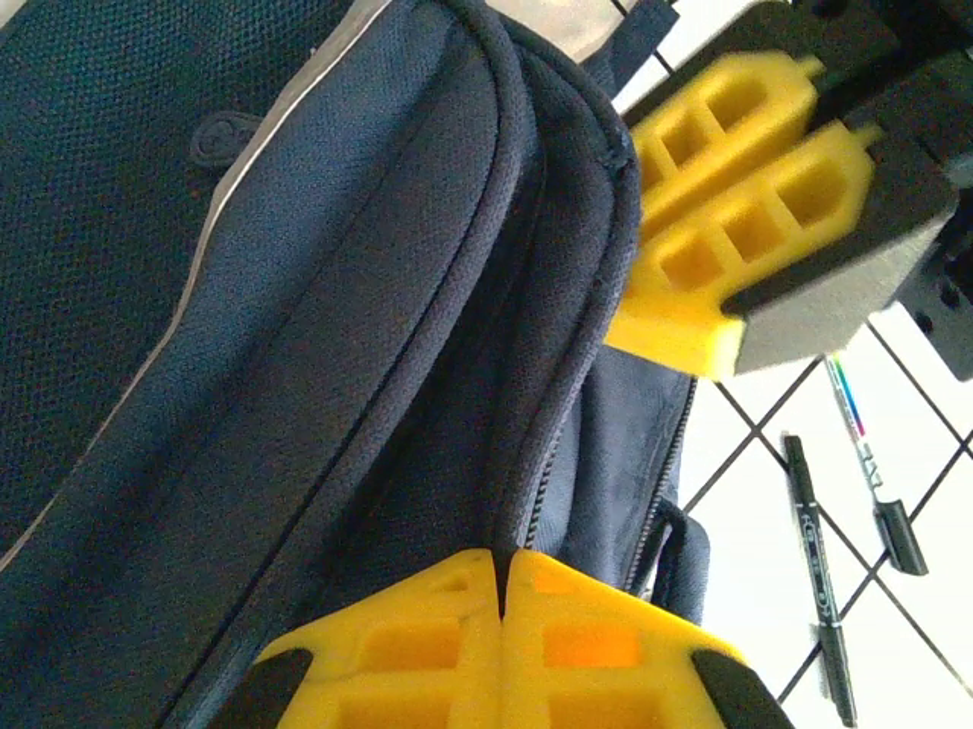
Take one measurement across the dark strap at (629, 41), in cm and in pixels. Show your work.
True span ≈ 2.2 cm
Edge pixels: (616, 30), (648, 58)
Span in pixels = √((648 − 616)² + (58 − 30)²) = 43 px
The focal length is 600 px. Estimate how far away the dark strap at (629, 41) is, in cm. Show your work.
Distance from the camera = focal length × true span / span in pixels = 600 × 2.2 / 43 = 30.7 cm
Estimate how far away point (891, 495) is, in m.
0.32
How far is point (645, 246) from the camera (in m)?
0.12
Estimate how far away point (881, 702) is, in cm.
30.2
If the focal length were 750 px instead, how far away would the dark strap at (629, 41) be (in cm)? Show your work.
Distance from the camera = focal length × true span / span in pixels = 750 × 2.2 / 43 = 38.4 cm
